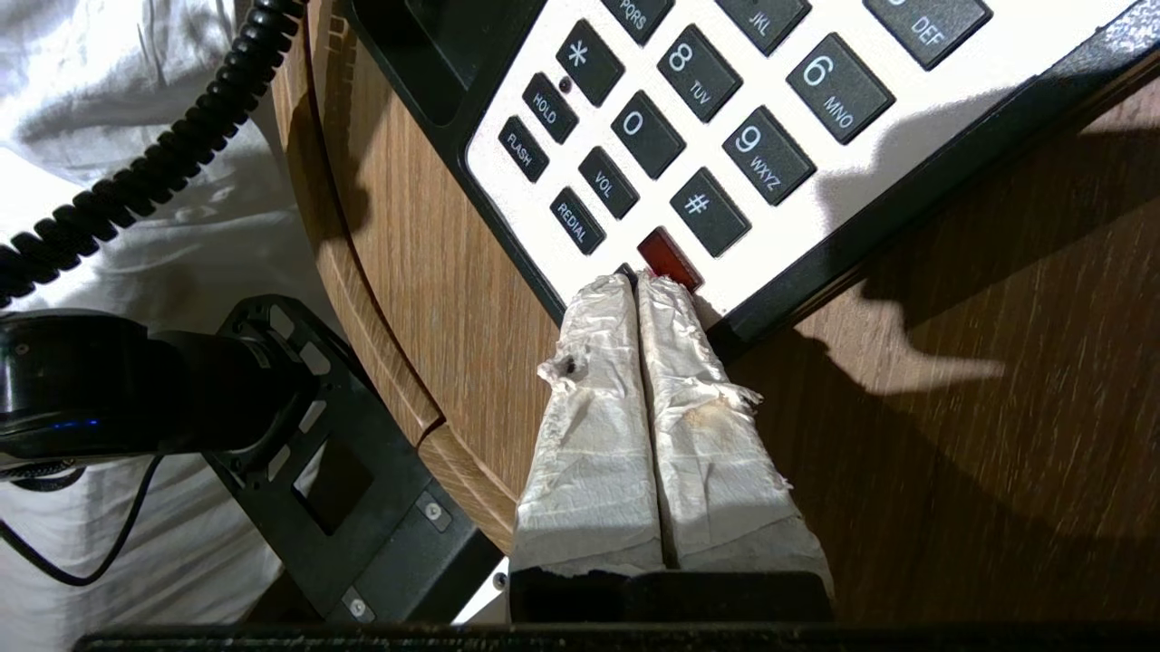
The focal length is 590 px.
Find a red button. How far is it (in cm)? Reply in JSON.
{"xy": [658, 250], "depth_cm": 13.6}
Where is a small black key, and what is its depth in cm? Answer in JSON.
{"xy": [847, 98], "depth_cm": 10.7}
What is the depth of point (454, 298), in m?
0.207
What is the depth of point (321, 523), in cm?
41.2
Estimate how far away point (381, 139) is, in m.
0.222
